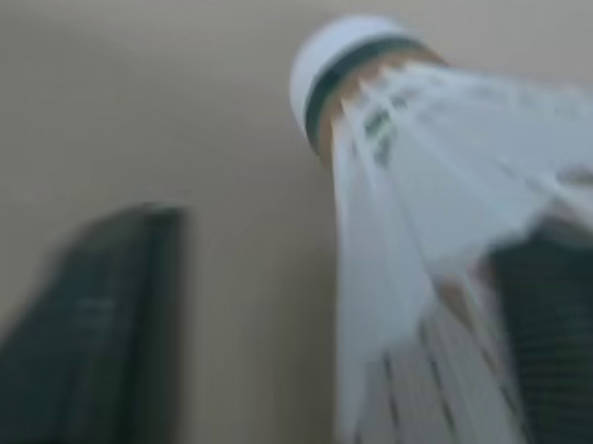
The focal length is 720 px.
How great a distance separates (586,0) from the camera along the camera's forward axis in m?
0.16

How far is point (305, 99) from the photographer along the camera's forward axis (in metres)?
0.13

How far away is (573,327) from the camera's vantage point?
7.2 centimetres

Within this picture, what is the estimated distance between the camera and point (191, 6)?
0.541 feet

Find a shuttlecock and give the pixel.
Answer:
[463,213]

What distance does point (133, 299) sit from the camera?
70mm

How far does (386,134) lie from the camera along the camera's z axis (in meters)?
0.12
